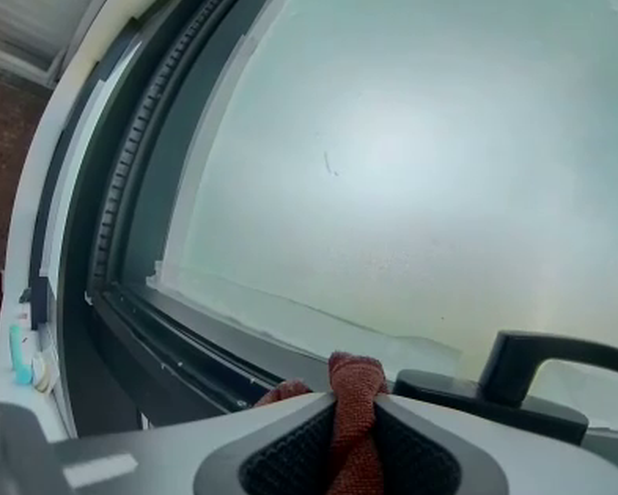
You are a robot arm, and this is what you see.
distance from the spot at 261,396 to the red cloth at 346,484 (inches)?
approximately 2.7 in

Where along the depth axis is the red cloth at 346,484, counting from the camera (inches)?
approximately 2.7 in

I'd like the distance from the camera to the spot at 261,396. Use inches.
approximately 4.8 in

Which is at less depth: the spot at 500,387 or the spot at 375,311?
the spot at 500,387

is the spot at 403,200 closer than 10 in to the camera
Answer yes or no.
yes

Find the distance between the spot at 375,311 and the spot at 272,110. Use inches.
approximately 9.4 in

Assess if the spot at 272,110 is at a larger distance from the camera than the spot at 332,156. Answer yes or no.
yes

